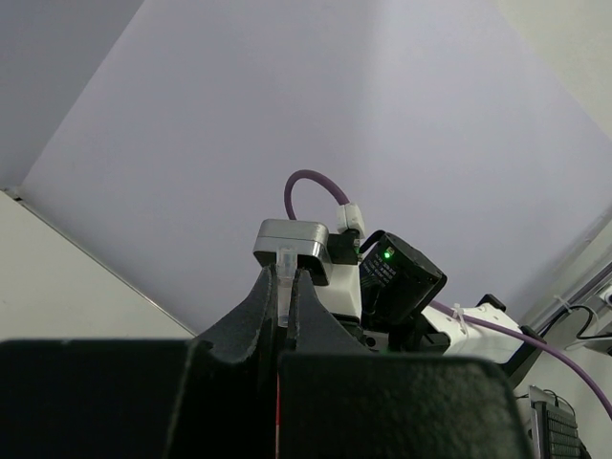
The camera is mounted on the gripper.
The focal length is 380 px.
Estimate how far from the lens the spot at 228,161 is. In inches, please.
29.7 inches
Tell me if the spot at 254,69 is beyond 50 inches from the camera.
No
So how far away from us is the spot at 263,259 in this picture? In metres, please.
0.219 metres
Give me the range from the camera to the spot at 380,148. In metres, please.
0.751 metres
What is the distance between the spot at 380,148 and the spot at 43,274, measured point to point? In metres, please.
0.643 metres
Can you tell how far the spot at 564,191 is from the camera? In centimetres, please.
77.5 centimetres
